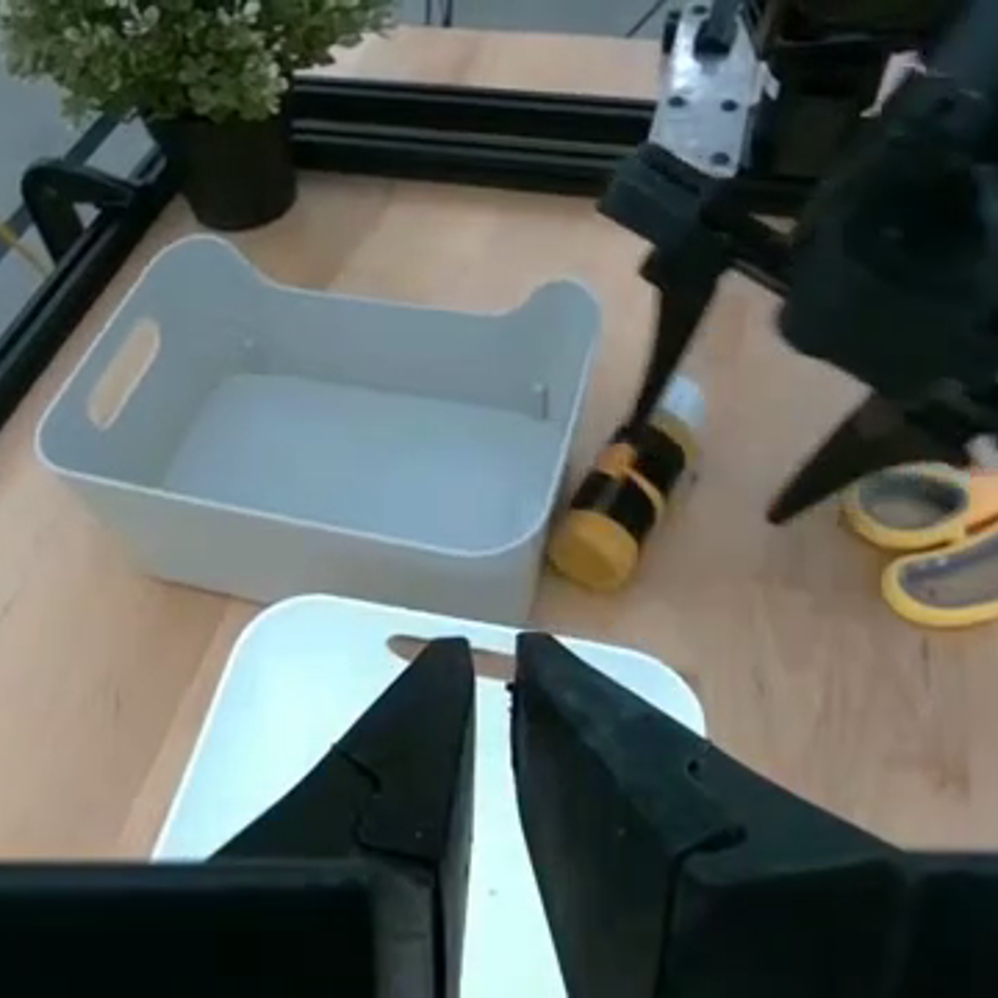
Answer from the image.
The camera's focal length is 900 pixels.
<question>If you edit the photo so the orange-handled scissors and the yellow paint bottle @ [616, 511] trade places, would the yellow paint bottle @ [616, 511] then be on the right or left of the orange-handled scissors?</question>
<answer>right</answer>
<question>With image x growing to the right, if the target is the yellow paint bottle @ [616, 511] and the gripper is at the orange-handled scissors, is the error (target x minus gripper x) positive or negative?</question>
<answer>negative</answer>
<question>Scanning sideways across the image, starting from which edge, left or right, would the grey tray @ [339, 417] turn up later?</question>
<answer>right</answer>
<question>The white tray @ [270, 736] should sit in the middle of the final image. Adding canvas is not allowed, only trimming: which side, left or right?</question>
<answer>right</answer>
